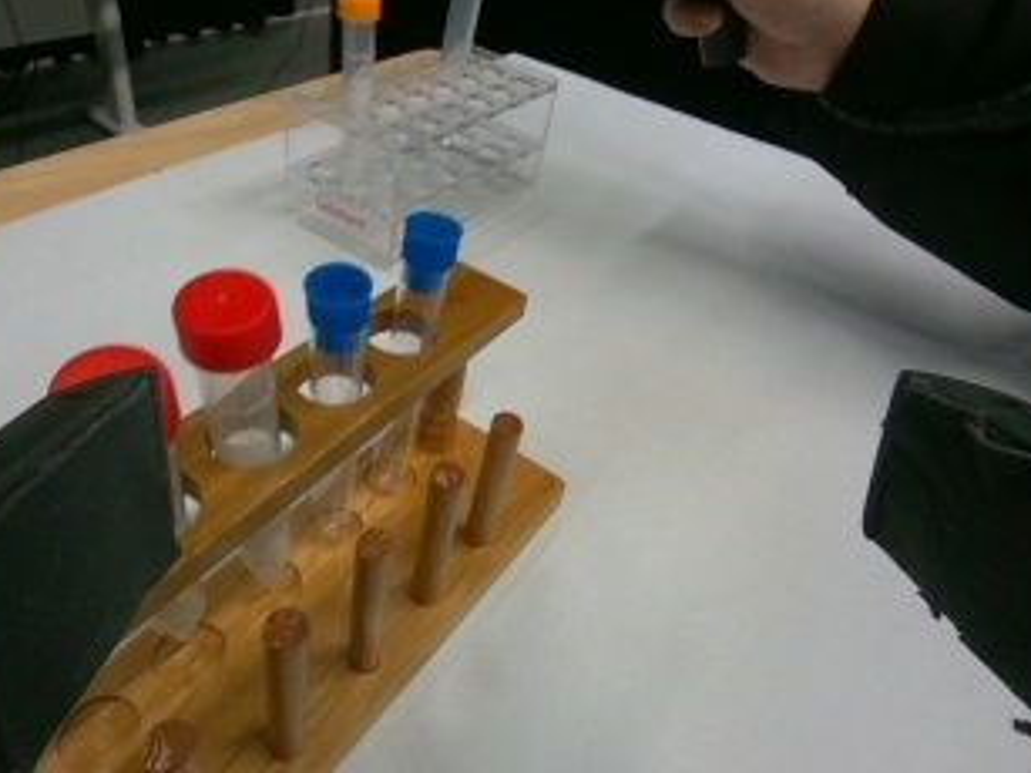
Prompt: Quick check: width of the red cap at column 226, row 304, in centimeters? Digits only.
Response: 1.9

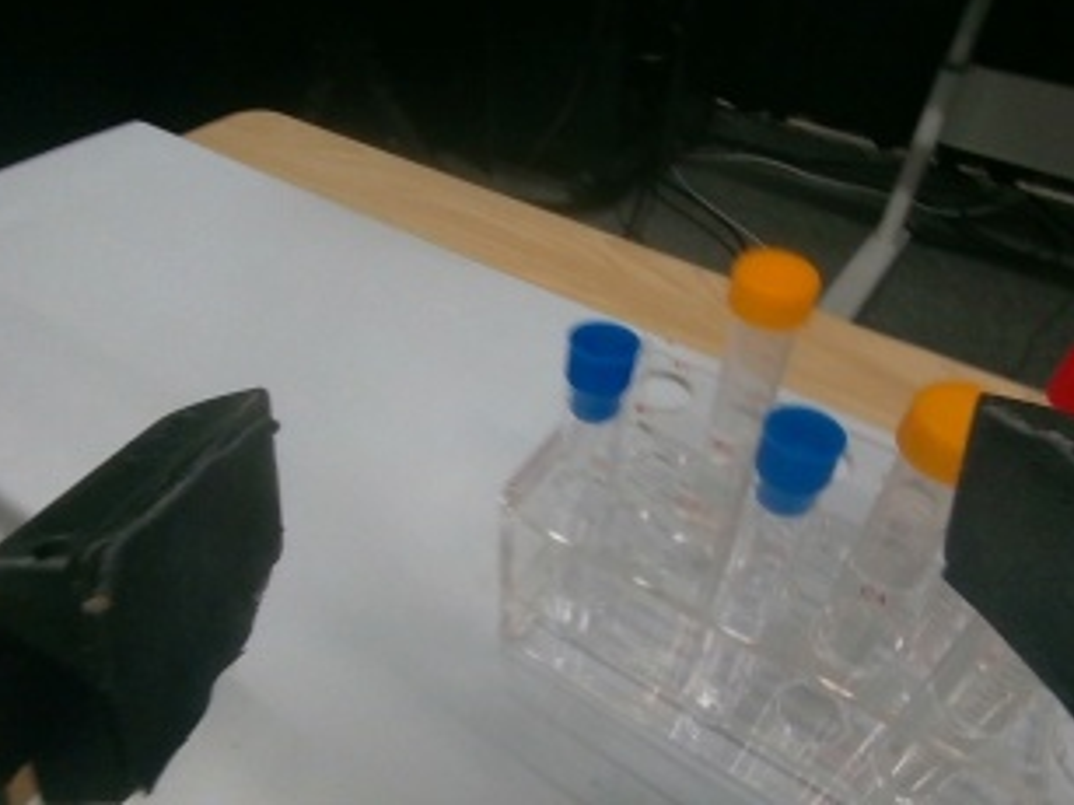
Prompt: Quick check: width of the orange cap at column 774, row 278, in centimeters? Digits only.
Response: 2.0

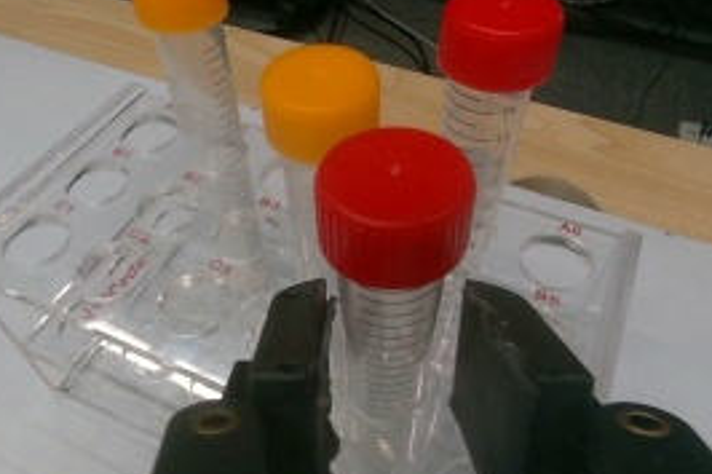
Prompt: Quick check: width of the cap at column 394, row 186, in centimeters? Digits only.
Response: 1.9

